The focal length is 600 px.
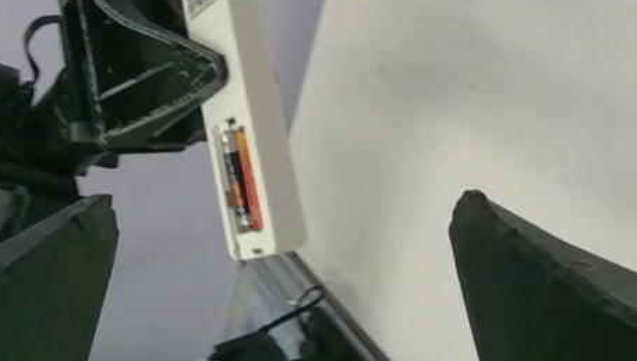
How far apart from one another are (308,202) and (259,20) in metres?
0.493

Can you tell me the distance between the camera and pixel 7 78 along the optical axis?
349 mm

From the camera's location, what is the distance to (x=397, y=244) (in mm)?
595

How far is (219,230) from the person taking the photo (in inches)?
34.39

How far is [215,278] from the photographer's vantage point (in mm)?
907

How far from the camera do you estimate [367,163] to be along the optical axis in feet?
2.106

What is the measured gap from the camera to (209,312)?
93.3 cm

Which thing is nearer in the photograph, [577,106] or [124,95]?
[124,95]

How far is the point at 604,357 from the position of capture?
0.269 ft

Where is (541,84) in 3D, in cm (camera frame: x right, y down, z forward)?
(16.5, -7.3, 45.1)

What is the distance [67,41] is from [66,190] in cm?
12.6

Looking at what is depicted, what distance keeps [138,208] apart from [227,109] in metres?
0.585

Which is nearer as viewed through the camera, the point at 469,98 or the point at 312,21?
the point at 469,98

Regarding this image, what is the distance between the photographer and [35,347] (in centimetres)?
10.0

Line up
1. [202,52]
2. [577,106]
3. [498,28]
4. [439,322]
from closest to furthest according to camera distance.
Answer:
[202,52] → [577,106] → [498,28] → [439,322]

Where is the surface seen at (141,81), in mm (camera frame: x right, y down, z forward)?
(-87, -48, 280)

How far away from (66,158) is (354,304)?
373mm

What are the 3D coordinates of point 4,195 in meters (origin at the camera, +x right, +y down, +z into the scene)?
(-0.210, 0.010, 0.388)

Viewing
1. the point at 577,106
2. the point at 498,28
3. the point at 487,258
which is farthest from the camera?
the point at 498,28

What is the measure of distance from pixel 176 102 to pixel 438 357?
37.5 centimetres

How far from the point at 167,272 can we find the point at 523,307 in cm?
81.1

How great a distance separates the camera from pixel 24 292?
0.095 m

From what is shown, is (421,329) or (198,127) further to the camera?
(421,329)
